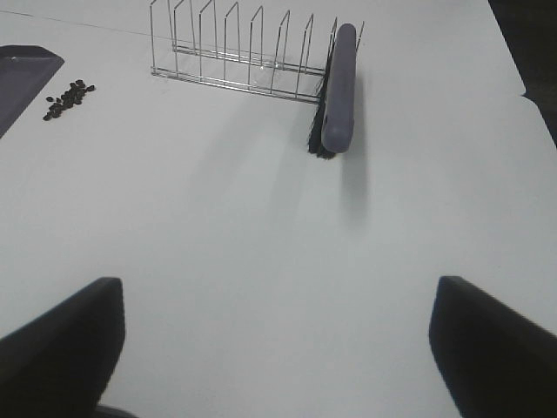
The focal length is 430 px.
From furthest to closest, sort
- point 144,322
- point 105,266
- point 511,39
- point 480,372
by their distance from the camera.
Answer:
point 511,39
point 105,266
point 144,322
point 480,372

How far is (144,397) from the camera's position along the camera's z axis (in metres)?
0.350

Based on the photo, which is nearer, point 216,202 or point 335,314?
point 335,314

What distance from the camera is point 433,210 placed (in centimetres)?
51.9

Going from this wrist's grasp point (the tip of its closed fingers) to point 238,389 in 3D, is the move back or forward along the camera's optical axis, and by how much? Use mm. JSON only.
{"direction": "forward", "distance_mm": 239}

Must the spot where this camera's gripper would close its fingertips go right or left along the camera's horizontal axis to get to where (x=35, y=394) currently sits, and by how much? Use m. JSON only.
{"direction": "left", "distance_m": 0.043}

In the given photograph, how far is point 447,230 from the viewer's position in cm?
49.9

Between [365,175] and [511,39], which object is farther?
[511,39]

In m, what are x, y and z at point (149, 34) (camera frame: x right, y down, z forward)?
(-0.224, -0.276, 0.759)

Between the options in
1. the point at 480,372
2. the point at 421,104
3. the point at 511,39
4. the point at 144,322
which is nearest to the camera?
the point at 480,372

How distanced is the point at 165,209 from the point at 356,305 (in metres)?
0.229

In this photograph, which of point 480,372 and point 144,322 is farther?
point 144,322

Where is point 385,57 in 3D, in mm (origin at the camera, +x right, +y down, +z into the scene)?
(189, -239, 770)

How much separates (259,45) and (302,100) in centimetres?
17.4

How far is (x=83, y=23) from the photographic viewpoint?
0.764 metres

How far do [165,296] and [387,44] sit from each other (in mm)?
621

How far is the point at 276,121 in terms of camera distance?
2.022 feet

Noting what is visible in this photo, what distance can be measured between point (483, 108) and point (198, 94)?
43.7cm

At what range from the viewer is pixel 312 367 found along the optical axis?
377mm

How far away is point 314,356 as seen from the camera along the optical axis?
15.10 inches

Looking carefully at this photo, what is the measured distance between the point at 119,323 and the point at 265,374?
281 millimetres

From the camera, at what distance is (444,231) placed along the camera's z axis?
0.497m

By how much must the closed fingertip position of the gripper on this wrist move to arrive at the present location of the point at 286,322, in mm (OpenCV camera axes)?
(7, 88, 283)

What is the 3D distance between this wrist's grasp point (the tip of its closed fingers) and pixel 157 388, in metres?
0.283

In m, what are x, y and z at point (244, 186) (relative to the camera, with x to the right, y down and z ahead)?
(-0.042, -0.009, 0.521)

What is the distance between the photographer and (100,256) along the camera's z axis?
17.17 inches

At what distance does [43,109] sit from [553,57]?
275.3 centimetres
